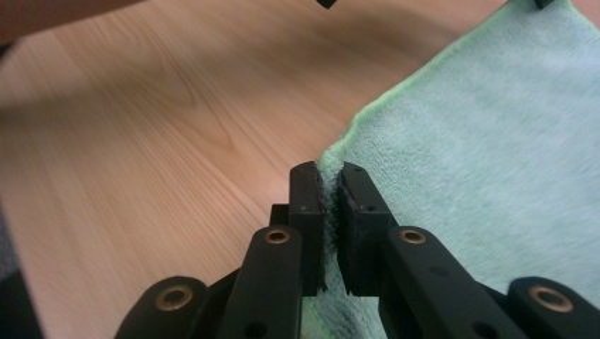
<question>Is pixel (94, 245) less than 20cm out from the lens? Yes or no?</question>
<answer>Yes</answer>
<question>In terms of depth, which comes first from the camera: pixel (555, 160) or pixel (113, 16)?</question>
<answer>Closer: pixel (555, 160)</answer>
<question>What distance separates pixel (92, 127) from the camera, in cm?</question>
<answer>About 17.0cm from the camera.</answer>
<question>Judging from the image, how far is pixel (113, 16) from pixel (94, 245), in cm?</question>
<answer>It's about 20.0cm.</answer>
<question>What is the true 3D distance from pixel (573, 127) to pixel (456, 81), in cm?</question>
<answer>approx 6.0cm</answer>
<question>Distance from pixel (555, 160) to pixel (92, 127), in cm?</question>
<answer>About 23.3cm apart.</answer>
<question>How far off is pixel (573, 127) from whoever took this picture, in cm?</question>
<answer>Pixel (573, 127) sits about 14.9cm away.</answer>
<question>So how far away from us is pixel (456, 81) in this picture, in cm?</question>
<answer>Roughly 17.5cm from the viewpoint.</answer>
